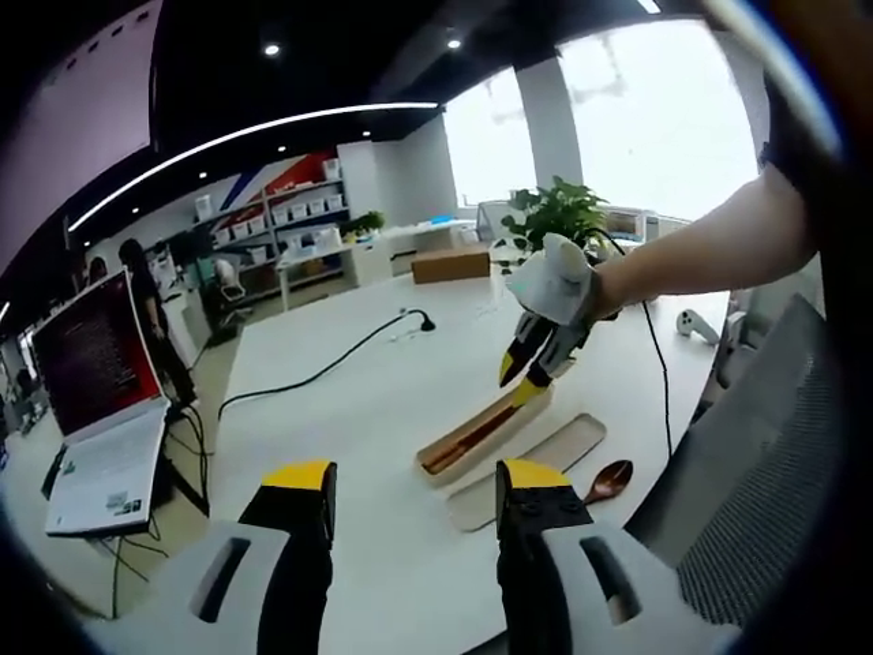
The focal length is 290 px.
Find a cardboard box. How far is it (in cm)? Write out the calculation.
Pixel: (468, 262)
Edges: (412, 268), (489, 259)
Span in the image = √((489 - 412)² + (268 - 259)²) = 78 px
Physical span ≈ 29.9 cm
Distance from the camera = focal length · physical span / span in the image = 290 · 29.9 / 78 = 111.2 cm
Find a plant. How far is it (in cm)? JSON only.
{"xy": [565, 210], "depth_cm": 93.4}
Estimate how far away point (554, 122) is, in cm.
238.2
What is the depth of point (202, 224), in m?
4.405
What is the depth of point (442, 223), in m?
3.515
